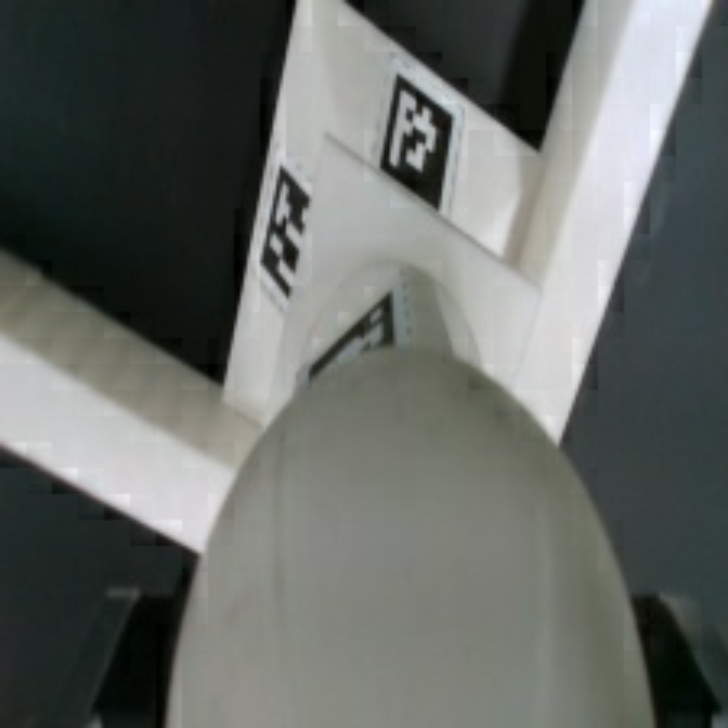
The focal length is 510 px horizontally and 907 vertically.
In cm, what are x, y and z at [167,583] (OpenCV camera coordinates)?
(-7.9, 5.0, 20.3)

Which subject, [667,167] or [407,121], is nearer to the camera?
[407,121]

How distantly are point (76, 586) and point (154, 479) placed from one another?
71 millimetres

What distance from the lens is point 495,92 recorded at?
0.173m

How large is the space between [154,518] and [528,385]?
0.119 metres

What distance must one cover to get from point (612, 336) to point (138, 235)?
0.172 meters

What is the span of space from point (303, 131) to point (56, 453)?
3.63 inches

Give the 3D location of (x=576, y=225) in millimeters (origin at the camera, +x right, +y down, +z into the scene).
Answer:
(62, -22, 153)

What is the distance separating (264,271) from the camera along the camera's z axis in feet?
0.554

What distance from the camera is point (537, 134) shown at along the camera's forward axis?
0.176 m

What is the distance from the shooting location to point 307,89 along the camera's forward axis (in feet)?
0.516

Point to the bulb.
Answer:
[407,537]

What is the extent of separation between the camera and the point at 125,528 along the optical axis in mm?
197

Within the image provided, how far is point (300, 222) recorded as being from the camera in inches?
6.33

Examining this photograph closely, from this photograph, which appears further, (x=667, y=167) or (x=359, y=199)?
(x=667, y=167)

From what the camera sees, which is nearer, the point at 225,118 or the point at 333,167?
the point at 333,167

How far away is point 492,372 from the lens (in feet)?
0.412

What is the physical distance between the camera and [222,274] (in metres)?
0.180
